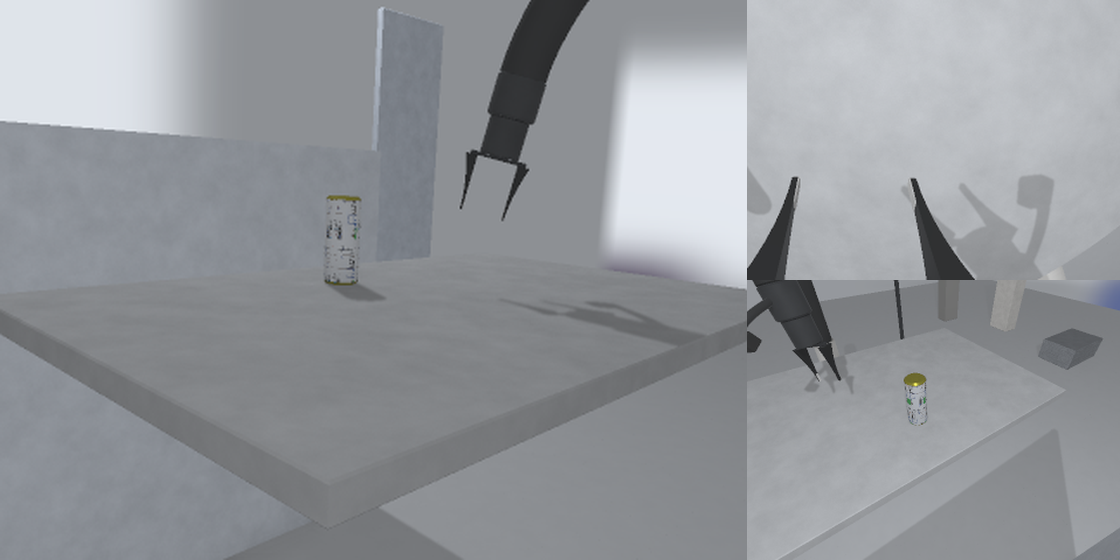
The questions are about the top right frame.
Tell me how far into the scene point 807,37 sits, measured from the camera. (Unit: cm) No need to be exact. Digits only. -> 23
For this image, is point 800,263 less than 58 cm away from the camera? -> yes
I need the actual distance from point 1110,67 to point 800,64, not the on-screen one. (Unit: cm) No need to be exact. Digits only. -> 29
